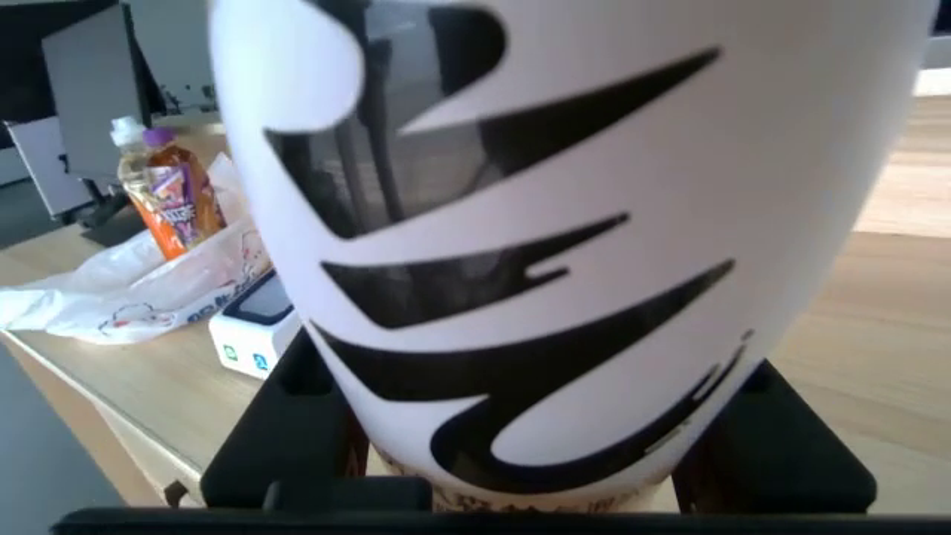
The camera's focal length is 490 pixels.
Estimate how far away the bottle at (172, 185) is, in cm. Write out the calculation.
Real size ≈ 6.7 cm
Opposite edges: (152, 198), (202, 169)
Size in the image = √((202 − 152)² + (198 − 169)²) = 58 px
Distance from the camera = focal length × real size ÷ size in the image = 490 × 6.7 ÷ 58 = 56.6 cm
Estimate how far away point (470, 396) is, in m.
0.06
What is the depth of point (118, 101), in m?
0.85
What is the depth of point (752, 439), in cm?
7.4
